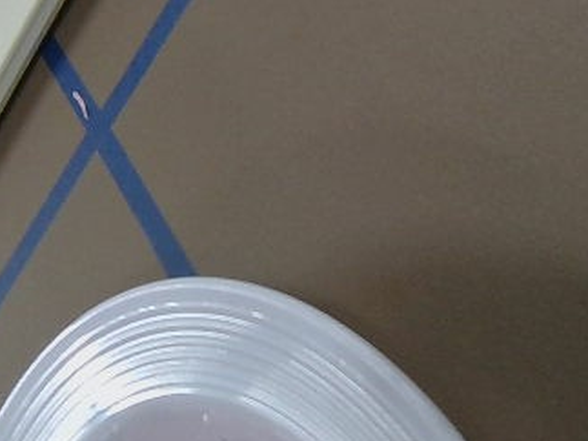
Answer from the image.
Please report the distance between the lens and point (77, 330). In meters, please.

The depth is 0.228m.

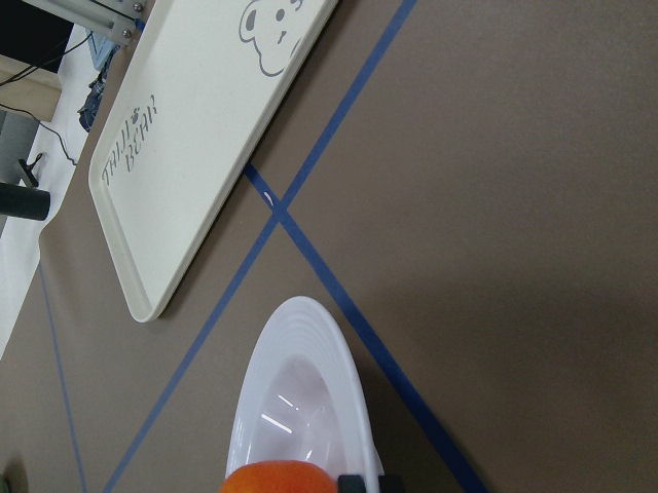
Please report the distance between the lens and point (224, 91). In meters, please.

The depth is 0.396m.

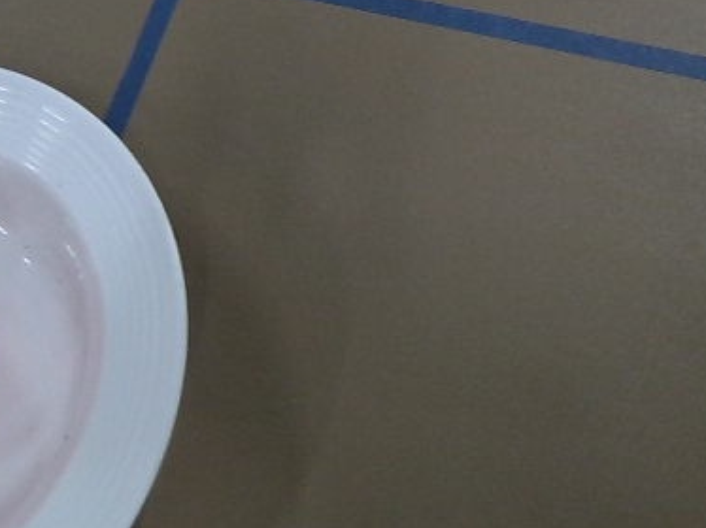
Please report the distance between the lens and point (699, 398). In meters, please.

The depth is 0.294m.

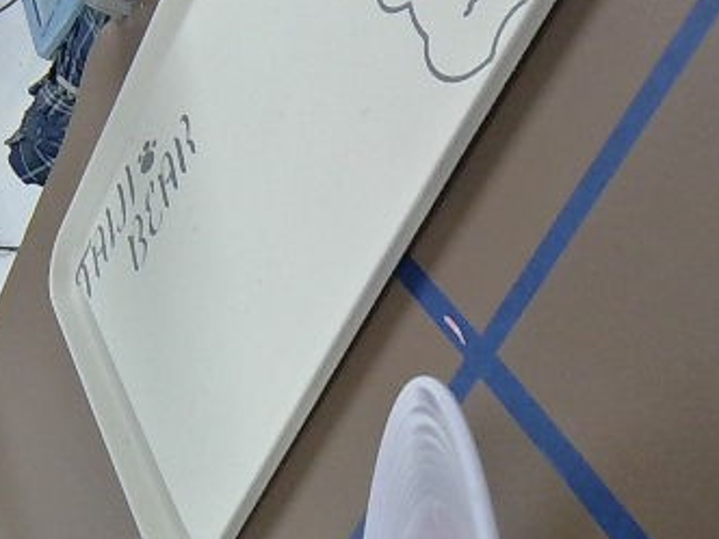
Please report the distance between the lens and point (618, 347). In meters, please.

The depth is 0.304m.

